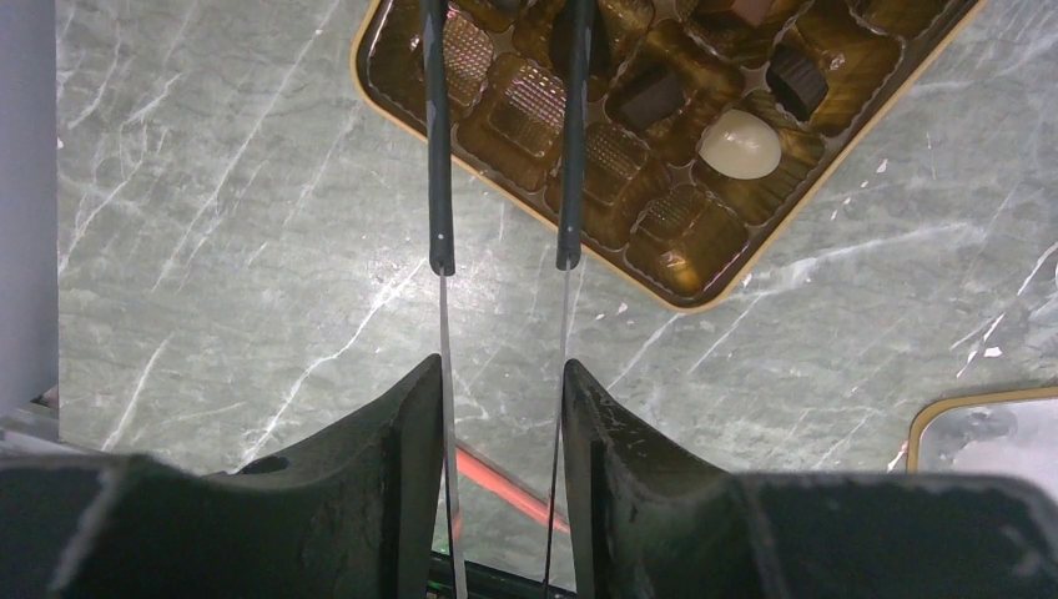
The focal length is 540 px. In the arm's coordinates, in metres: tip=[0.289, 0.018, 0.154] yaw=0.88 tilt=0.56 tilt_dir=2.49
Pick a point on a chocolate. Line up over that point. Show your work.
Chocolate: at (795, 77)
Spot straight below the gripper: (523, 247)
Offset right in the picture: about 0.109 m
Offset up in the picture: about 0.082 m
Picture right, in the arm's axes = (cos(yaw), sin(yaw)) = (cos(0.88), sin(0.88)) = (0.637, 0.771)
Picture up, in the arm's axes = (-sin(yaw), cos(yaw)) = (-0.771, 0.637)
Move = offset right * picture right + offset up * picture up = 0.109 * (0.637, 0.771) + 0.082 * (-0.771, 0.637) = (0.006, 0.136) m
New position = tip + move = (0.289, 0.018) + (0.006, 0.136) = (0.295, 0.154) m
Distance to move = sqrt(0.006^2 + 0.136^2) = 0.136 m
Lined up already (within 0.02 m)? 0.136 >= 0.02, so no
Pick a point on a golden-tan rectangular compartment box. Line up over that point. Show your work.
Golden-tan rectangular compartment box: at (681, 221)
Spot straight below the gripper: (523, 247)
Offset right in the picture: about 0.075 m
Offset up in the picture: about 0.021 m
Picture right, in the arm's axes = (cos(yaw), sin(yaw)) = (cos(0.88), sin(0.88)) = (0.637, 0.771)
Picture up, in the arm's axes = (-sin(yaw), cos(yaw)) = (-0.771, 0.637)
Move = offset right * picture right + offset up * picture up = 0.075 * (0.637, 0.771) + 0.021 * (-0.771, 0.637) = (0.032, 0.071) m
New position = tip + move = (0.289, 0.018) + (0.032, 0.071) = (0.321, 0.089) m
Distance to move = sqrt(0.032^2 + 0.071^2) = 0.078 m
Lined up already (within 0.02 m)? 0.078 >= 0.02, so no
